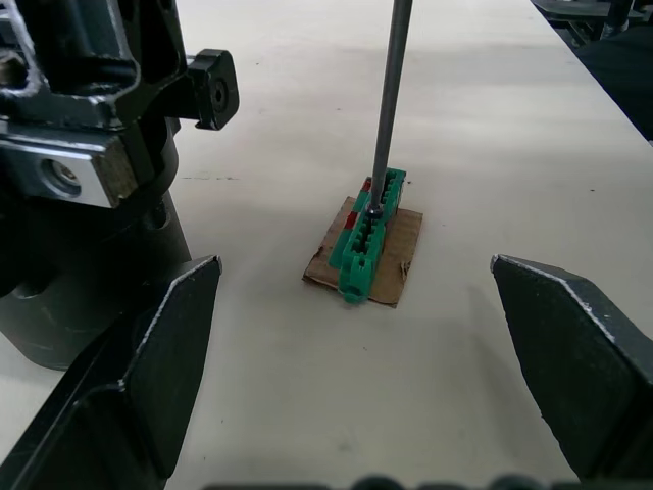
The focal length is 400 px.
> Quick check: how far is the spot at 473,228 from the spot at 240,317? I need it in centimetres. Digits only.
8.2
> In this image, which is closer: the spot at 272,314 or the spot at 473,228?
spot at 272,314
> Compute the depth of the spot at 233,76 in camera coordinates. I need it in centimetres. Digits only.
8.2
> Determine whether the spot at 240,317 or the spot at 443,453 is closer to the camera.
spot at 443,453
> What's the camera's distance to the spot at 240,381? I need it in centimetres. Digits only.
9.6
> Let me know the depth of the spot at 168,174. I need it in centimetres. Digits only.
7.9
